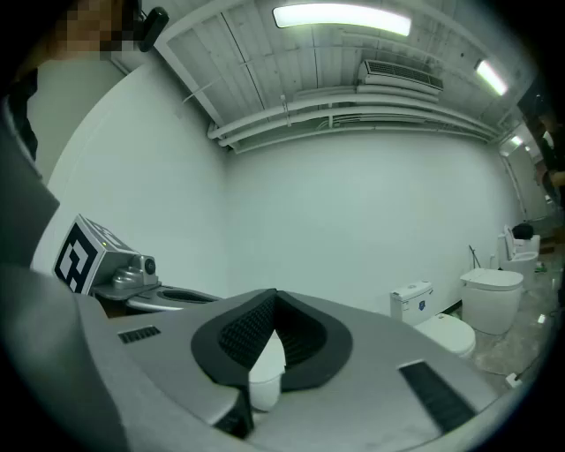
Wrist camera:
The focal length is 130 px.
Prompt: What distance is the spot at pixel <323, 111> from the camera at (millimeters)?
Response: 1094

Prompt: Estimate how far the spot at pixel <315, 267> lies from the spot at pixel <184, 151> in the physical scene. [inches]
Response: 62.9

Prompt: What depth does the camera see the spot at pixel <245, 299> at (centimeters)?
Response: 9.1

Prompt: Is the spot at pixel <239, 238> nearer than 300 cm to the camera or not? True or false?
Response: true

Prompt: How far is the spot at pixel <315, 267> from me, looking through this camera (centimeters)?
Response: 115.4

